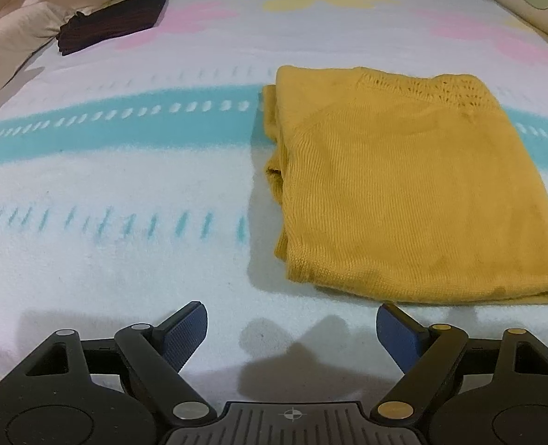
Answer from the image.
Prompt: the point at 324,274 vs the point at 119,350, which is further away
[1] the point at 324,274
[2] the point at 119,350
Response: [1] the point at 324,274

Prompt: What's the distance to the point at 135,74 from the camera position?
[1] 120.0 centimetres
[2] 218.1 centimetres
[3] 36.4 centimetres
[4] 66.1 centimetres
Response: [3] 36.4 centimetres

Prompt: If you stretched a string from the point at 135,74 straight to the point at 324,274, how long would it be?
[1] 34.6 centimetres
[2] 53.3 centimetres
Response: [1] 34.6 centimetres

Prompt: How far into the scene is the point at 383,129, counting from the camera?
[1] 23.0 centimetres
[2] 14.8 centimetres
Response: [1] 23.0 centimetres

Prompt: distance camera the point at 99,188
[1] 13.7 centimetres
[2] 41.0 centimetres
[3] 23.7 centimetres
Response: [3] 23.7 centimetres

Prompt: how far the point at 383,129 from the point at 119,350
[1] 10.1 centimetres
[2] 21.5 centimetres
Response: [2] 21.5 centimetres

Prompt: Is the point at 272,300 more in the foreground than the point at 520,172?
[1] Yes
[2] No
Response: [1] Yes

